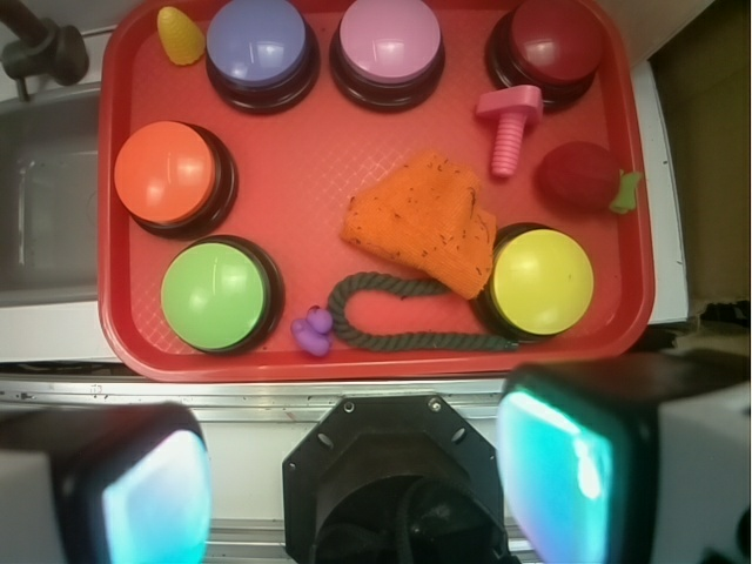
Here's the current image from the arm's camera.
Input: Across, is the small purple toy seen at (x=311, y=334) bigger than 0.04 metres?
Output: nope
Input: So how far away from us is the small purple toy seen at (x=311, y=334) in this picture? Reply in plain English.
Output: Looks like 0.257 metres.
